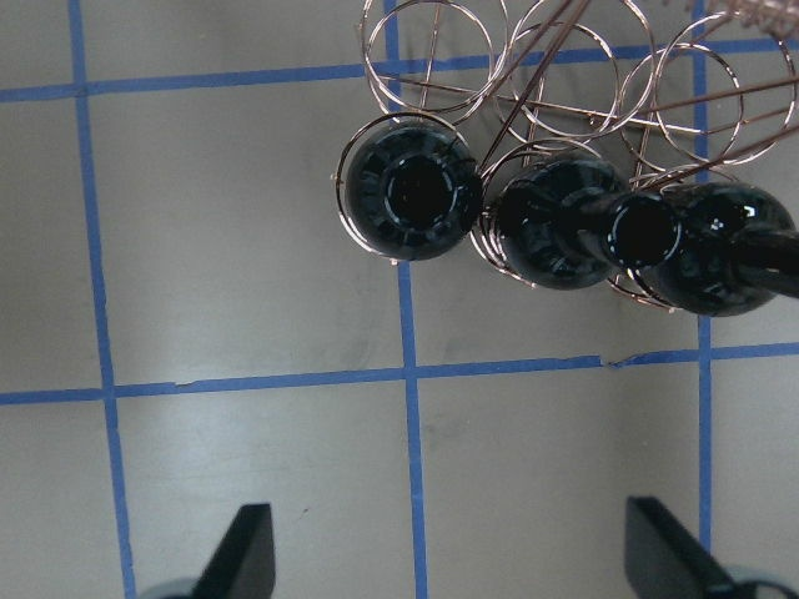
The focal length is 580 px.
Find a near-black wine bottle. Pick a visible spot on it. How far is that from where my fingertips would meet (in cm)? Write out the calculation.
Where the fingertips would meet: at (446, 512), depth ≈ 16.0 cm
Near-black wine bottle: at (737, 256), depth ≈ 26.5 cm
Forward = object depth − fingertip depth = 26.5 − 16.0 = 10.5 cm
Right of the fingertips ≈ 14.1 cm
Down from the fingertips ≈ -7.8 cm
Distance = √(forward² + right² + down²) = √(10.5² + 14.1² + (-7.8)²) = 19.2 cm
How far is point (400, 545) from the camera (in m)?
0.477
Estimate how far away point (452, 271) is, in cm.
45.5
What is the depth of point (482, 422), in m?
0.468
